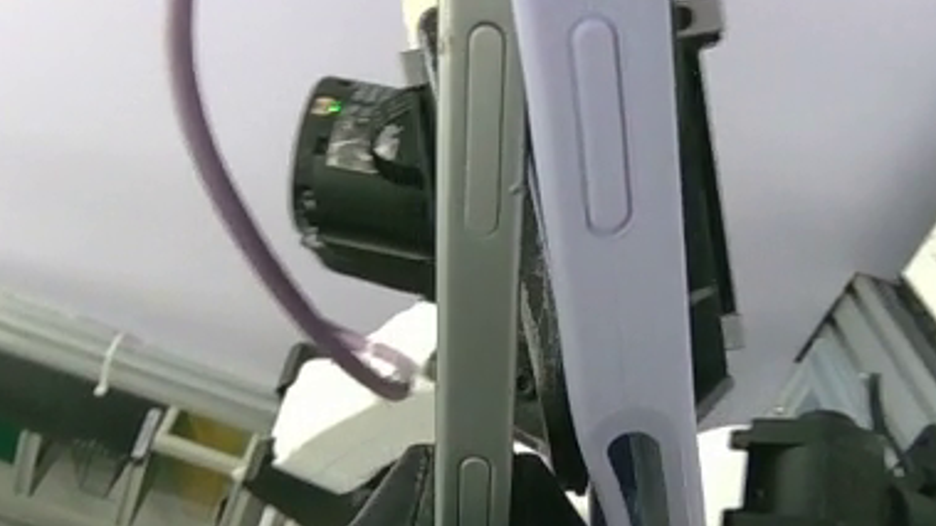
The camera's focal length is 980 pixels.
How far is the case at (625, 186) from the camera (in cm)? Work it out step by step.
Real size ≈ 1.3 cm
Edge pixels: (537, 194), (679, 182)
Size in the image = √((679 - 537)² + (194 - 182)²) = 143 px
Distance = focal length × real size / size in the image = 980 × 1.3 / 143 = 8.9 cm
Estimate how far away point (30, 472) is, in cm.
302.9
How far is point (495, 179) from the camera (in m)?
0.093
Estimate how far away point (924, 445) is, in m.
0.607
